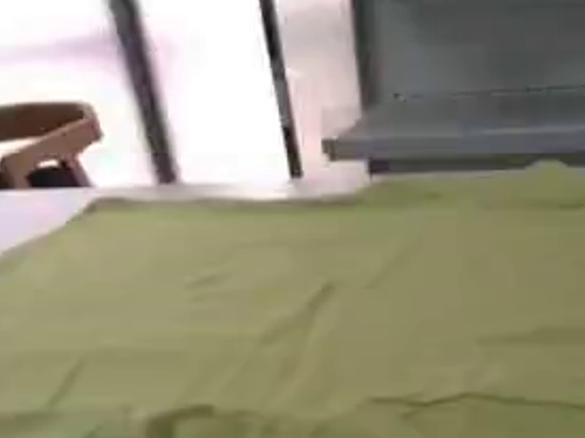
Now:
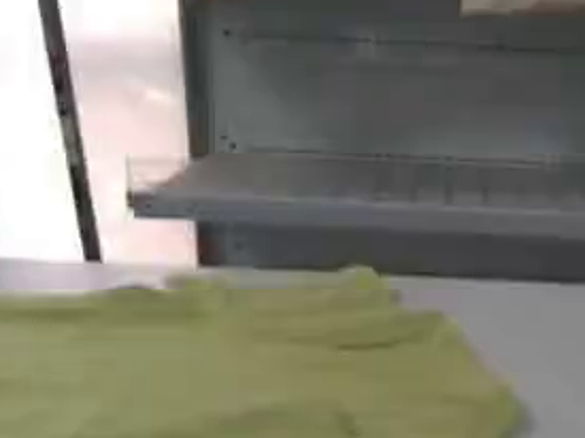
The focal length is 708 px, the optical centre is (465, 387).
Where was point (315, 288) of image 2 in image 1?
[518, 178]
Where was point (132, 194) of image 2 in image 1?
[326, 141]
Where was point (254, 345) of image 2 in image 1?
[486, 212]
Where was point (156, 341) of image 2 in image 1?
[415, 214]
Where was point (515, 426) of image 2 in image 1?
out of view
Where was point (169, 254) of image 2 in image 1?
hidden
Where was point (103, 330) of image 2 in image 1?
[374, 212]
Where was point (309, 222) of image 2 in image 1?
[476, 152]
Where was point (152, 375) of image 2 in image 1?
[422, 232]
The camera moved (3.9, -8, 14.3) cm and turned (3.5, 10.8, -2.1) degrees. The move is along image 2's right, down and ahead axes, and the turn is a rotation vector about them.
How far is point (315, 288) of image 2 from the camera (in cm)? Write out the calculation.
Same point in image 1: (518, 178)
Lens distortion: small
With the camera's turn undone = (518, 178) rotated by (-3.5, -10.8, 2.1) degrees = (391, 223)
Disparity in x = 391 - 315 = 76 px
Pixels from centre = 391 - 465 = -74 px
Depth = (focal length · move right - pixels from centre · move ahead) / disparity = (708 · 3.9 - (-74) · 14.3) / 76 = (2761.2 - (-1058.2)) / 76 = 3819.4 / 76 = 50.3 cm
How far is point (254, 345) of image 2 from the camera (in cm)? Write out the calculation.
Same point in image 1: (486, 212)
Lens distortion: small
With the camera's turn undone = (486, 212) rotated by (-3.5, -10.8, 2.1) degrees = (358, 254)
Disparity in x = 358 - 254 = 104 px
Pixels from centre = 358 - 465 = -107 px
Depth = (focal length · move right - pixels from centre · move ahead) / disparity = (708 · 3.9 - (-107) · 14.3) / 104 = (2761.2 - (-1530.1)) / 104 = 4291.3 / 104 = 41.3 cm
